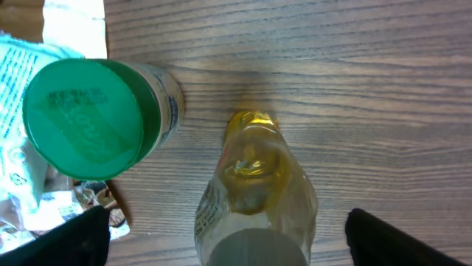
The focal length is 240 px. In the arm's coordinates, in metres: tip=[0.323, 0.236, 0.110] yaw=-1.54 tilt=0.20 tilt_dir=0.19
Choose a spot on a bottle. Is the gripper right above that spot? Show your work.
Bottle: at (256, 213)
Where the gripper would land: (238, 141)
Error right in the picture ≈ 0.007 m
Error up in the picture ≈ 0.015 m, ignoring height (the point only appears below the landing spot because of the viewpoint)
Picture right, in the arm's axes = (cos(yaw), sin(yaw)) = (cos(-1.54), sin(-1.54)) = (0.031, -1.000)
Picture up, in the arm's axes = (-sin(yaw), cos(yaw)) = (1.000, 0.031)
Move = error right · picture right + error up · picture up = 0.007 · (0.031, -1.000) + 0.015 · (1.000, 0.031) = (0.015, -0.007) m
New position = tip + move = (0.323, 0.236) + (0.015, -0.007) = (0.338, 0.229) m
Length of the move = √(0.015² + (-0.007)²) = 0.017 m
Lined up (within 0.02 m)? 0.017 < 0.02, so yes
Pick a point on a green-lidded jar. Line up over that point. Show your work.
Green-lidded jar: at (104, 104)
Where the gripper would land: (238, 141)
Error right in the picture ≈ -0.068 m
Error up in the picture ≈ 0.041 m
Picture right, in the arm's axes = (cos(yaw), sin(yaw)) = (cos(-1.54), sin(-1.54)) = (0.031, -1.000)
Picture up, in the arm's axes = (-sin(yaw), cos(yaw)) = (1.000, 0.031)
Move = error right · picture right + error up · picture up = -0.068 · (0.031, -1.000) + 0.041 · (1.000, 0.031) = (0.039, 0.069) m
New position = tip + move = (0.323, 0.236) + (0.039, 0.069) = (0.362, 0.305) m
Length of the move = √(0.039² + 0.069²) = 0.079 m
Lined up already (within 0.02 m)? 0.079 ≥ 0.02, so no
